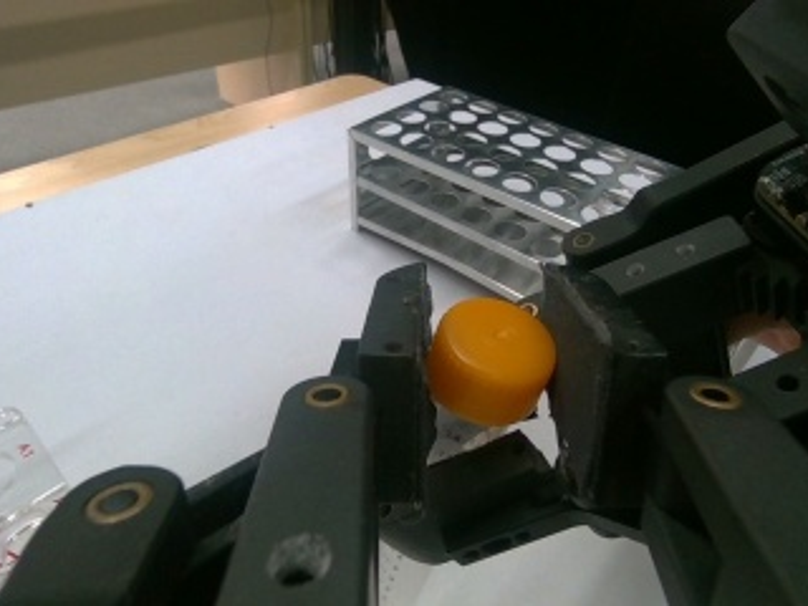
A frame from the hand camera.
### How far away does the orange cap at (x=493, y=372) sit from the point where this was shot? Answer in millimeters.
88 mm

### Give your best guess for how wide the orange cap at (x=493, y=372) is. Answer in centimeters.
2 cm

